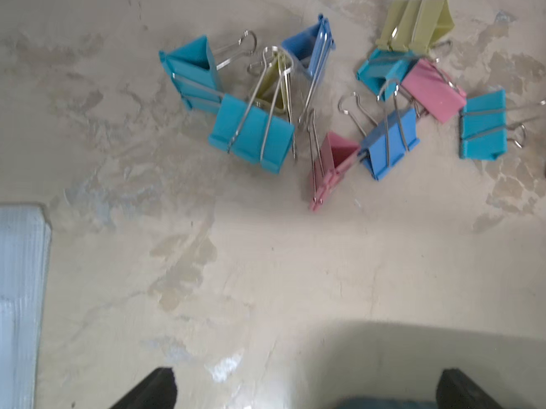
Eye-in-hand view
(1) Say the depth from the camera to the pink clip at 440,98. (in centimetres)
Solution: 22.7 centimetres
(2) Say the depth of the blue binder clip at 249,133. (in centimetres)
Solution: 17.9 centimetres
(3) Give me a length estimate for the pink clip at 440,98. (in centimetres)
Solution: 5.0 centimetres
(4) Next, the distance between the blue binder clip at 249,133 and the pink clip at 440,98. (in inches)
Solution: 6.2 inches
